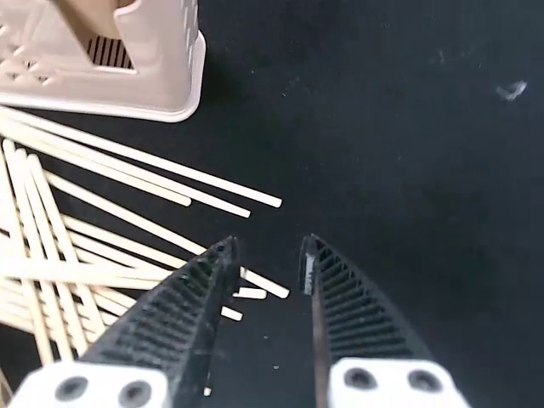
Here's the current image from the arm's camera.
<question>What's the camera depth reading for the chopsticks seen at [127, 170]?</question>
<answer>24.4 cm</answer>
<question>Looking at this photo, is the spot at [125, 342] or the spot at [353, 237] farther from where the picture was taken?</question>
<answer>the spot at [353, 237]</answer>
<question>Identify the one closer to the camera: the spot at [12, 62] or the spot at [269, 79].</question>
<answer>the spot at [12, 62]</answer>
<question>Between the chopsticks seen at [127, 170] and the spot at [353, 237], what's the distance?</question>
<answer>15.0 cm</answer>
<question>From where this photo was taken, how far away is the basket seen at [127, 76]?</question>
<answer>20.5 cm</answer>
